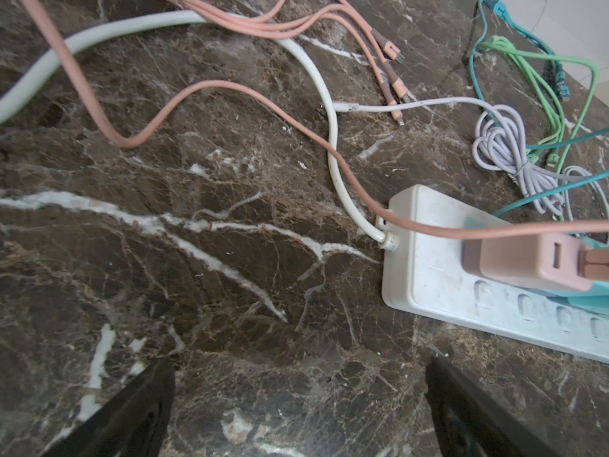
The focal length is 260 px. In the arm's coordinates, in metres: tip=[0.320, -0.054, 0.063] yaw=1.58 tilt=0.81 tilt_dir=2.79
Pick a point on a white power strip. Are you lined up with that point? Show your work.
White power strip: pixel (428, 288)
Going straight down, the gripper lands at: (263, 353)
Gap right in the picture ≈ 0.095 m
Gap up in the picture ≈ 0.033 m
Picture right, in the arm's axes = (cos(yaw), sin(yaw)) = (cos(1.58), sin(1.58)) = (-0.009, 1.000)
Picture up, in the arm's axes = (-sin(yaw), cos(yaw)) = (-1.000, -0.009)
Move = gap right * picture right + gap up * picture up = 0.095 * (-0.009, 1.000) + 0.033 * (-1.000, -0.009) = (-0.034, 0.095) m
Goal = tip + move = (0.320, -0.054) + (-0.034, 0.095) = (0.286, 0.041) m
Distance to move = sqrt((-0.034)^2 + 0.095^2) = 0.101 m
Lined up (within 0.02 m)? 0.101 >= 0.02, so no
